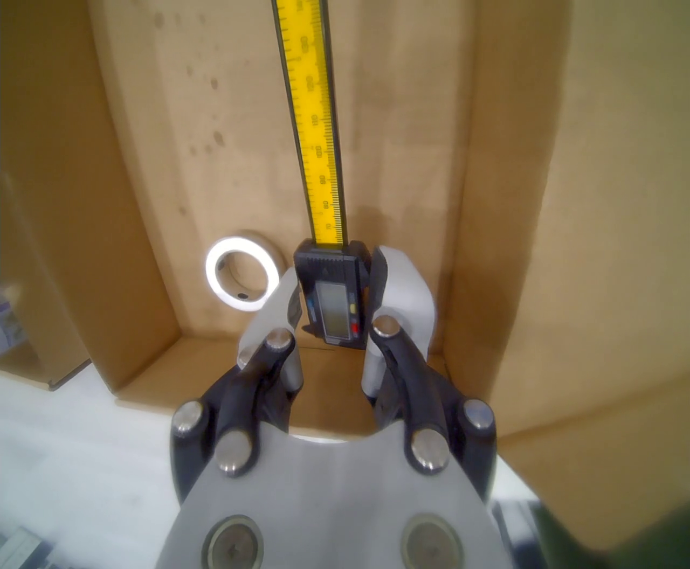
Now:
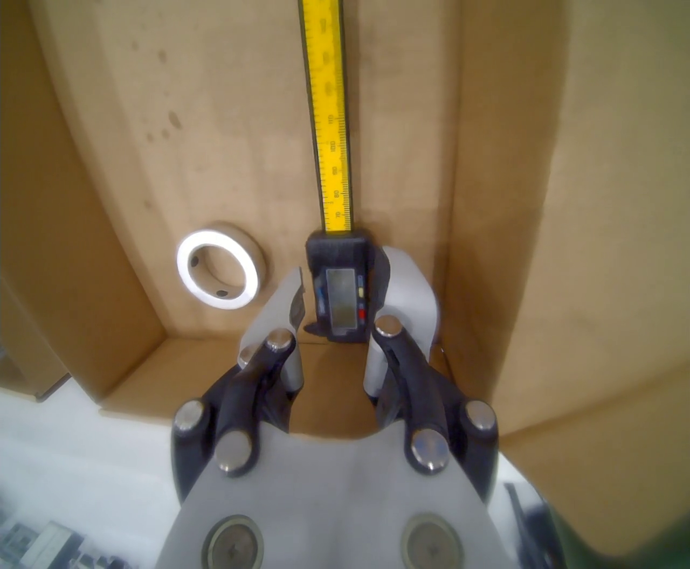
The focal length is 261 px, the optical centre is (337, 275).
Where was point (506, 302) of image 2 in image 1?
[505, 310]
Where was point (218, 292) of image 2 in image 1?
[239, 295]
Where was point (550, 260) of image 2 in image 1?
[541, 274]
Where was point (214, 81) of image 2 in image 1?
[259, 108]
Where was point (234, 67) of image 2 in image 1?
[278, 99]
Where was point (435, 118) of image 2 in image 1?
[447, 153]
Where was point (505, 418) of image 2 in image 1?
[503, 419]
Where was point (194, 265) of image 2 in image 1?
[220, 268]
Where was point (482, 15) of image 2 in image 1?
[492, 74]
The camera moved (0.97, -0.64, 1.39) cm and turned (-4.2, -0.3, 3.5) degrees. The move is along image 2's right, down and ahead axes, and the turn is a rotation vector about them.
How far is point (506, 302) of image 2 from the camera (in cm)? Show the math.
Same point in image 1: (505, 310)
Lens distortion: small
With the camera's turn undone = (505, 310) rotated by (4.2, 0.3, -3.5) degrees = (507, 280)
Parallax in y = 280 - 302 = -22 px
Pixels from centre = 280 - 275 = 5 px
Depth = (focal length * move down - pixels from centre * move ahead) / parallax = (261 * (-0.64) - 5 * 1.39) / (-22) = (-167.04 - 6.95) / (-22) = -173.99 / (-22) = 7.9 cm
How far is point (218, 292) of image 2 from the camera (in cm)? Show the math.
Same point in image 1: (239, 295)
Lens distortion: small
With the camera's turn undone = (239, 295) rotated by (4.2, 0.3, -3.5) degrees = (242, 282)
Parallax in x = 242 - 218 = 24 px
Pixels from centre = 242 - 337 = -95 px
Depth = (focal length * move right - pixels from centre * move ahead) / parallax = (261 * 0.97 - (-95) * 1.39) / 24 = (253.17 - (-132.05)) / 24 = 385.22 / 24 = 16.1 cm
